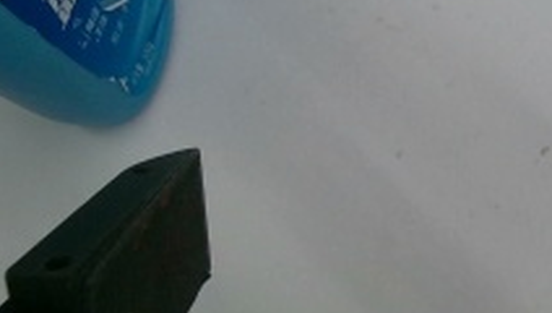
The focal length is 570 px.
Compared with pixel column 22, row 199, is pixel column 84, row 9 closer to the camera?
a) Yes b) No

a

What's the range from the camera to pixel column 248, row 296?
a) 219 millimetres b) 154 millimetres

a

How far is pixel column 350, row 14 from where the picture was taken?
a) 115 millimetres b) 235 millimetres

b

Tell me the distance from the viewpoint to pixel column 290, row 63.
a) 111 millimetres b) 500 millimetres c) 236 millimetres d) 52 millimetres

c

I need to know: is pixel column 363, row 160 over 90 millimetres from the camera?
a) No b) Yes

b

